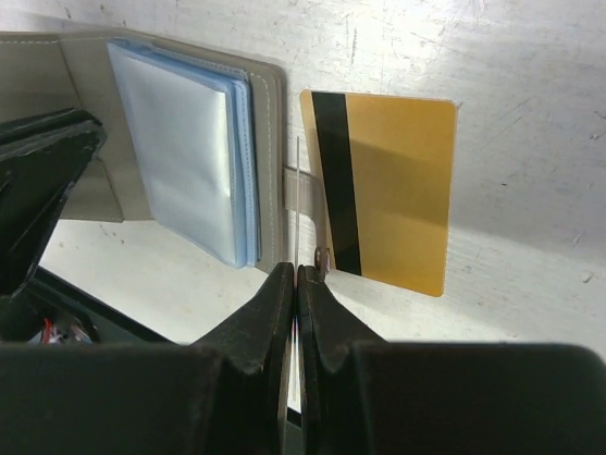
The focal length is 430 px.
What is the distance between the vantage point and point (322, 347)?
75 millimetres

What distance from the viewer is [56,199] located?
17.9 centimetres

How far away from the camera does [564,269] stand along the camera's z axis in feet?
0.460

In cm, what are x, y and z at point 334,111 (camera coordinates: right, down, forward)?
(1.1, -4.0, 14.6)

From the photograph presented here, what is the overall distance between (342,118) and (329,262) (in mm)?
74

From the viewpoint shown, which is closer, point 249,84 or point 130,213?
point 249,84

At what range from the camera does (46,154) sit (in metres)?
0.164

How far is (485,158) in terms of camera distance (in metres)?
0.130

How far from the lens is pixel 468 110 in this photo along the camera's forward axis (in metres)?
0.123

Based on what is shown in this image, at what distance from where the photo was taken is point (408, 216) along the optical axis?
0.518 feet

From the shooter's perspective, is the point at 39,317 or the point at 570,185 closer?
the point at 570,185

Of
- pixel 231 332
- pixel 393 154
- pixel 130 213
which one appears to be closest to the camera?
pixel 231 332

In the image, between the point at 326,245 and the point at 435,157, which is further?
the point at 326,245

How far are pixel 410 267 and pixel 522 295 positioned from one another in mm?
42

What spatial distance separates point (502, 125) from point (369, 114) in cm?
4.1

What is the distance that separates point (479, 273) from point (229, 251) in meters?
0.107

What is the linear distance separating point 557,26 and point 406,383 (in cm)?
10.5

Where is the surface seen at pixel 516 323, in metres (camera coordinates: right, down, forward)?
(0.082, 0.037, 0.165)

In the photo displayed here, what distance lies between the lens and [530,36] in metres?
0.104

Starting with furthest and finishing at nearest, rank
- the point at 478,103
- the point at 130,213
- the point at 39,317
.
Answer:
1. the point at 39,317
2. the point at 130,213
3. the point at 478,103

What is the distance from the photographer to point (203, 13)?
14.7 centimetres

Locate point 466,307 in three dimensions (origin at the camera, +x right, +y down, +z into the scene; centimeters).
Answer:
(6.6, 3.2, 17.3)
